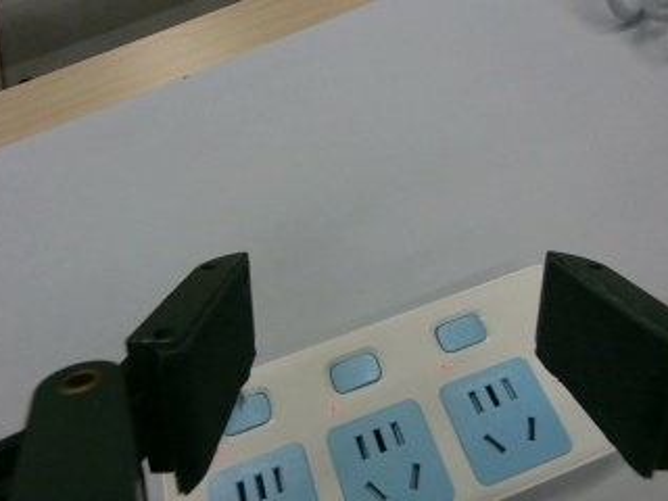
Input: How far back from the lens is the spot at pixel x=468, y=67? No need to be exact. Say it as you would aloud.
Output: Twenty-nine centimetres.
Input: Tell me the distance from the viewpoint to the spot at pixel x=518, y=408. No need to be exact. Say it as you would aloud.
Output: Fifteen centimetres.
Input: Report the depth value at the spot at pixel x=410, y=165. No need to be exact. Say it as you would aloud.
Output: Twenty-five centimetres.
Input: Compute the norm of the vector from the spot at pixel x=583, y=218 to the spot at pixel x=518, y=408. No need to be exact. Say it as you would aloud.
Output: Twelve centimetres.
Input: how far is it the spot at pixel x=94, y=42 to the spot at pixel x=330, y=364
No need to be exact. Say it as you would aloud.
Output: One hundred eighty centimetres.
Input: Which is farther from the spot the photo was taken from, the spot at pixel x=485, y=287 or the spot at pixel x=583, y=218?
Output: The spot at pixel x=583, y=218.
